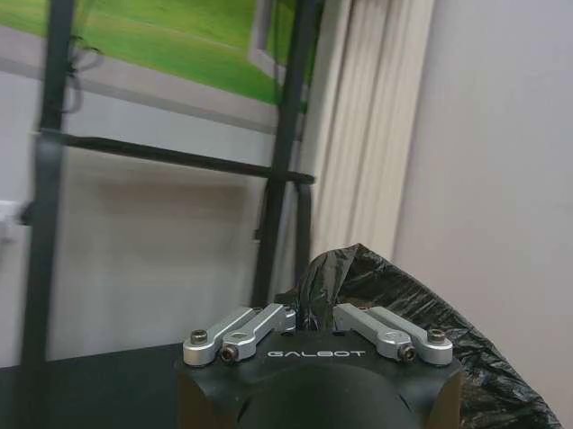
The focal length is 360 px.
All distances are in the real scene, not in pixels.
The direct distance between point <167, 303> and point <31, 72> works out to 24 in.
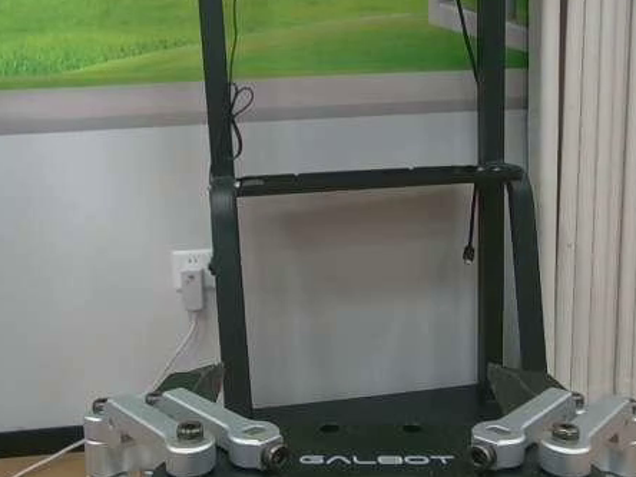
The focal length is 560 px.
The direct distance between point <143, 351> and point <483, 80> works out to 35 in.
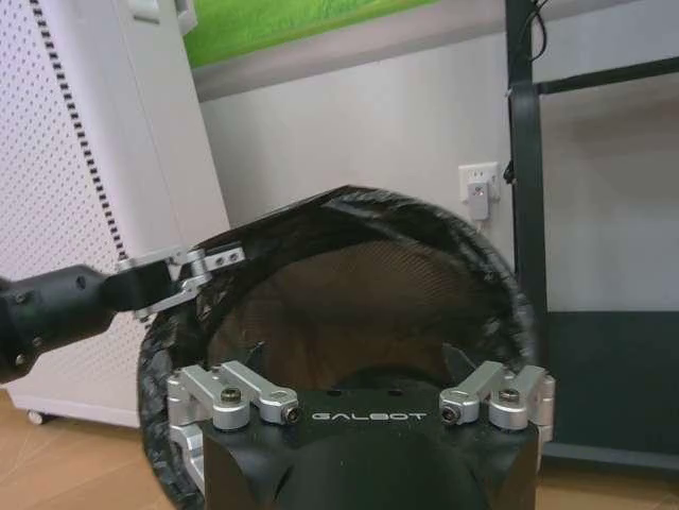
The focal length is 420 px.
The direct distance between point <376, 69> and point <442, 145> works out to 9 in.
